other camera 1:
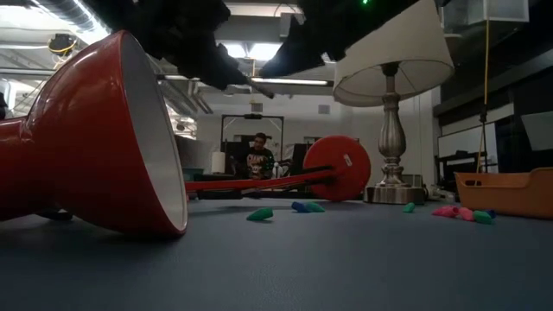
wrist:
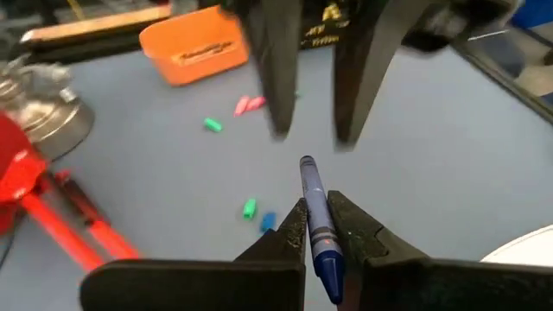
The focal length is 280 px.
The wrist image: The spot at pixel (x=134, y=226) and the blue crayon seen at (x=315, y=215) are 26.1 cm apart.
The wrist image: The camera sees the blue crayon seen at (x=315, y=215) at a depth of 9.0 cm.
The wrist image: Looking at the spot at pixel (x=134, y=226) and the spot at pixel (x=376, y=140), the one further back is the spot at pixel (x=376, y=140).
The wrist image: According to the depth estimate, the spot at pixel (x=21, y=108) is 33.8 cm from the camera.
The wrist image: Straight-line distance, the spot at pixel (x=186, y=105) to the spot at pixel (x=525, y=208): 41.6 cm.
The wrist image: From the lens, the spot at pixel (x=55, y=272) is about 26.2 cm away.
